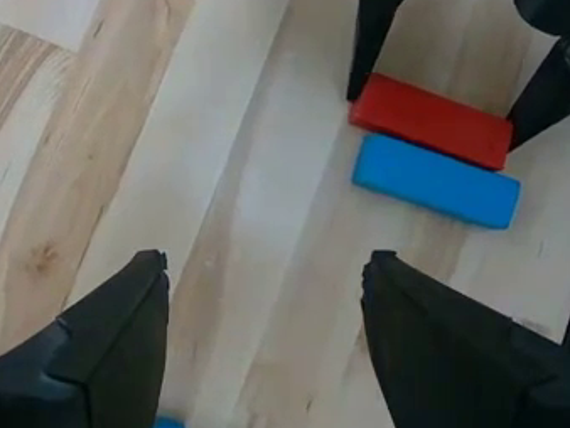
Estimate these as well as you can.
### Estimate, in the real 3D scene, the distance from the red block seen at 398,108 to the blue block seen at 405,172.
That's roughly 3.1 cm.

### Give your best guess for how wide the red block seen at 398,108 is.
I'd estimate 2.5 cm.

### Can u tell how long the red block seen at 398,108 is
I'd say 7.5 cm.

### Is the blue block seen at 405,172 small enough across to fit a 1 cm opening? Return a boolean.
False

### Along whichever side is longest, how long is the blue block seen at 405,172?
That's around 7.8 cm.

